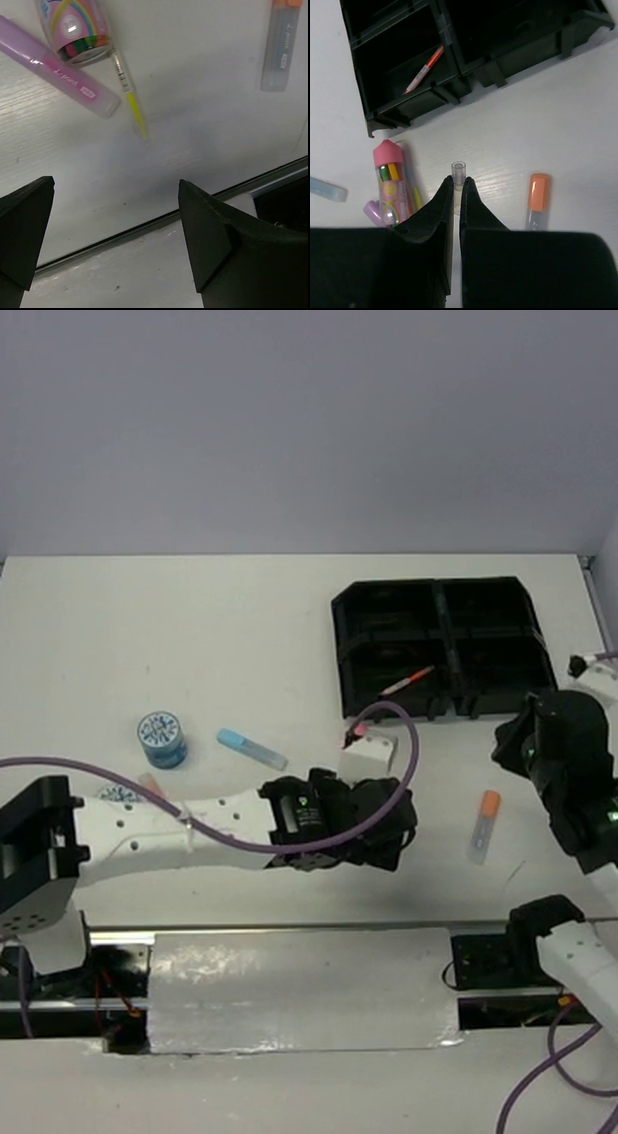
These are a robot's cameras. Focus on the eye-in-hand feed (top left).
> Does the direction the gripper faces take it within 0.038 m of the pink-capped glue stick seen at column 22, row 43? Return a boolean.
false
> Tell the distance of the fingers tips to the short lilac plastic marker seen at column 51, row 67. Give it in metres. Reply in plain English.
About 0.118 m straight-line.
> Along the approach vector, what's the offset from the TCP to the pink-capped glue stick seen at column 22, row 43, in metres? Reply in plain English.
0.111 m forward.
